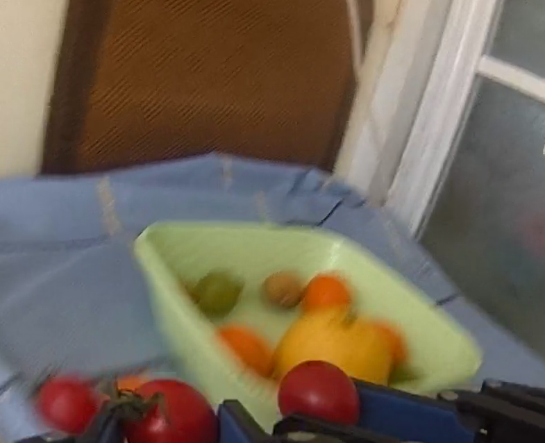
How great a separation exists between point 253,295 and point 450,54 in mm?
449

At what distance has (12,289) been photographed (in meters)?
0.29

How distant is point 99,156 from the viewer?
46.6 centimetres

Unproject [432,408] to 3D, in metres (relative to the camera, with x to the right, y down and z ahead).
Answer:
(0.058, 0.062, 0.166)

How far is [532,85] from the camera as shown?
54.4 centimetres

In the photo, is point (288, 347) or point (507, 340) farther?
point (507, 340)

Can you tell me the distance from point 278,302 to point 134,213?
6.41 inches

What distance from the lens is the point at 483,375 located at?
0.38m

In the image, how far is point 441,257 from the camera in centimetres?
66.5

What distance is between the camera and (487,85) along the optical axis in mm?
593

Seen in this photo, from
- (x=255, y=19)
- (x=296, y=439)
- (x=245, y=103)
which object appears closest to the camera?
(x=296, y=439)

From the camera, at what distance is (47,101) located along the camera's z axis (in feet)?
1.38

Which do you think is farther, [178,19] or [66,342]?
[178,19]

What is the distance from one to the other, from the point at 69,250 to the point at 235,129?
248 millimetres

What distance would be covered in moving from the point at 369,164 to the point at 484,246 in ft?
0.64

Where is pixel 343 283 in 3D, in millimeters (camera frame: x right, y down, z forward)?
(49, 41, 352)

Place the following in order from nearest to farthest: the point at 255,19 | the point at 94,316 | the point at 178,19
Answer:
the point at 94,316
the point at 178,19
the point at 255,19

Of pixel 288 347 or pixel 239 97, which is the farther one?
pixel 239 97

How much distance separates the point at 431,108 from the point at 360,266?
0.36 metres

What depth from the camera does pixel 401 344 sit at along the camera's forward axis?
312 millimetres

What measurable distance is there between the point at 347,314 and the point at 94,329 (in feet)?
0.48

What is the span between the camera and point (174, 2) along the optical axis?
436 mm

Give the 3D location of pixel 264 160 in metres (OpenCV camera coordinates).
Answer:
(-0.008, -0.071, 0.603)
